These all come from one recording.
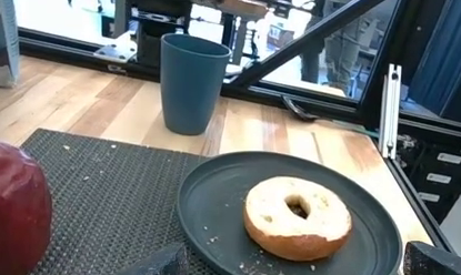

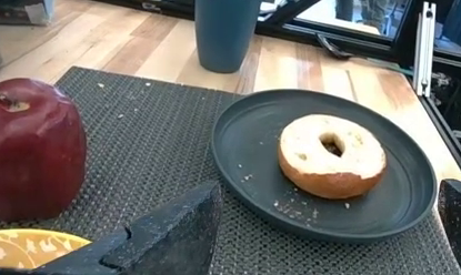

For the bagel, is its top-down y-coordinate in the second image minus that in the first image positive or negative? negative
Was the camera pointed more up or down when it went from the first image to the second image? down
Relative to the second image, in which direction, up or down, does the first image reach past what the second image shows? up
